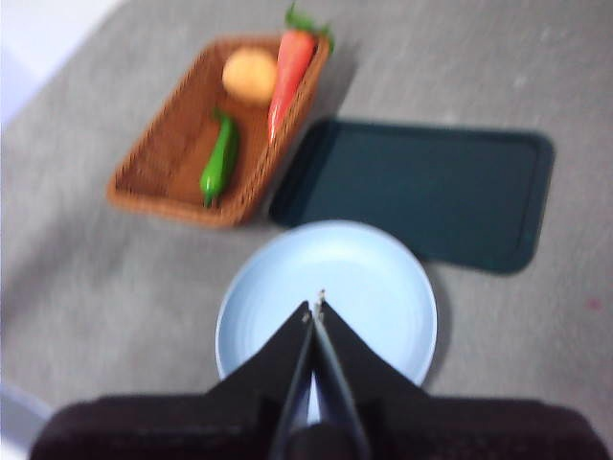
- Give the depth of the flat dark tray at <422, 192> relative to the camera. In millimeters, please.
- The camera is 439 mm from the flat dark tray at <422, 192>.
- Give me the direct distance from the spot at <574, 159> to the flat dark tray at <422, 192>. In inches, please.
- My estimate is 5.6 in.
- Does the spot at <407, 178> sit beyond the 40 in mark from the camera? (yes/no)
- no
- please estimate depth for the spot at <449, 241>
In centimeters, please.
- Maybe 40.3 cm.
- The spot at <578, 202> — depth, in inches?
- About 15.3 in from the camera.
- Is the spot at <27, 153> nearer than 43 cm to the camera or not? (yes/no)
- no
